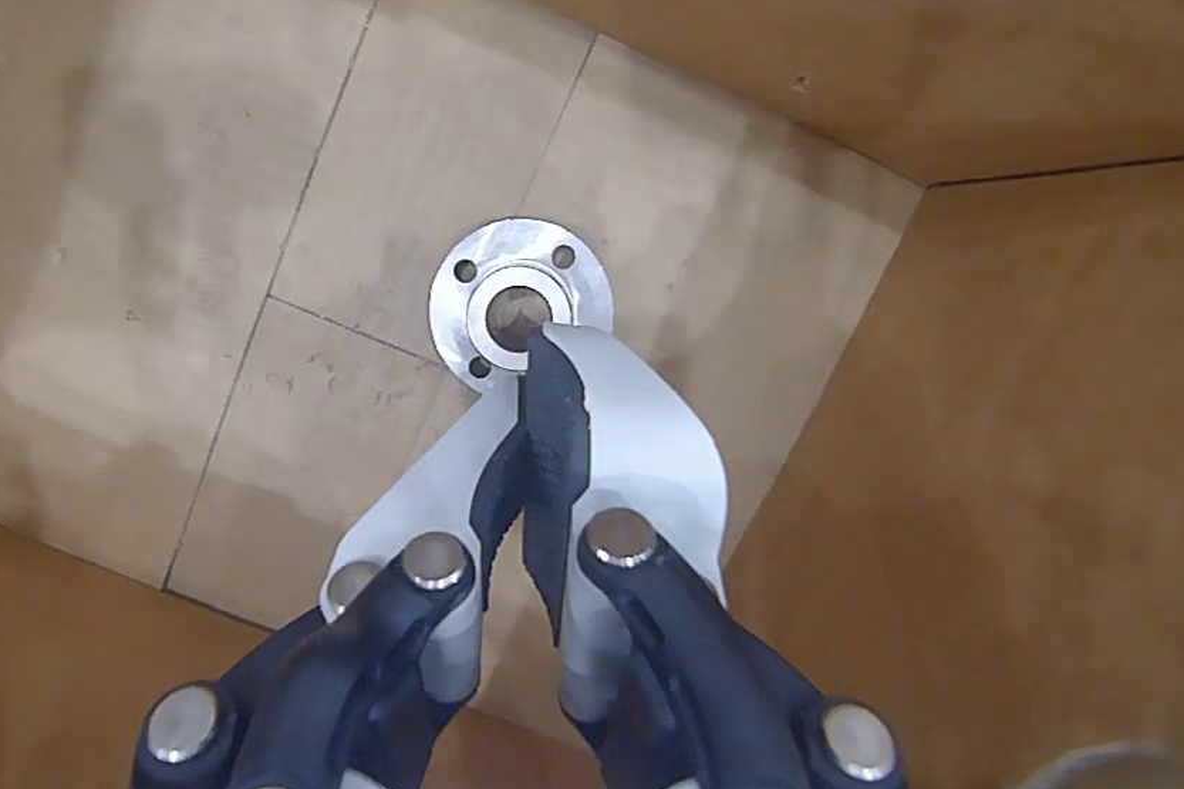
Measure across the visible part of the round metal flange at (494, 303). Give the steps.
Actual size ≈ 5.4 cm
Edge pixels: (431, 335), (592, 255)
Apparent size = √((592 - 431)² + (335 - 255)²) = 180 px
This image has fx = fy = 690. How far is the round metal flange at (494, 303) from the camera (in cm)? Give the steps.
Distance from the camera = focal length · actual size / apparent size = 690 · 5.4 / 180 = 20.7 cm
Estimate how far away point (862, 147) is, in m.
0.194
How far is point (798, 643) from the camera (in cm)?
18.2
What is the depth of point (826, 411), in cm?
21.2
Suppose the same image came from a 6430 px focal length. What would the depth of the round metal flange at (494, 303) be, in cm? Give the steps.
Distance from the camera = focal length · actual size / apparent size = 6430 · 5.4 / 180 = 192.9 cm
